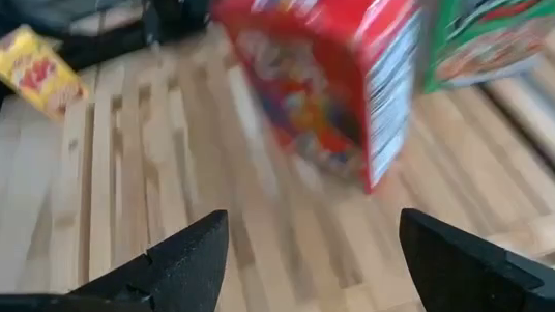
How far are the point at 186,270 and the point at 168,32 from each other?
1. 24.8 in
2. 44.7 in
1
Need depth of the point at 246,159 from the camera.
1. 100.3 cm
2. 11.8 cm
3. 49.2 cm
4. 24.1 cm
4
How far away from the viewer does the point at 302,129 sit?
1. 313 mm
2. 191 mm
2
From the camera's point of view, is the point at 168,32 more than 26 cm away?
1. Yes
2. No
1
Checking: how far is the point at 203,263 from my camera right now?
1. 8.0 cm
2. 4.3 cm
1
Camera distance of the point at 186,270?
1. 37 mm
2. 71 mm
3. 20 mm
2
